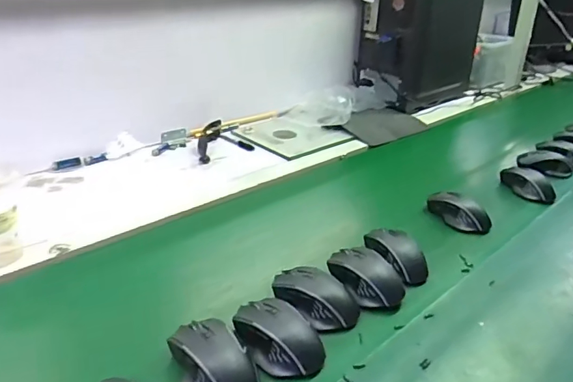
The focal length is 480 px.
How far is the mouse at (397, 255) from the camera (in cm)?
70.4
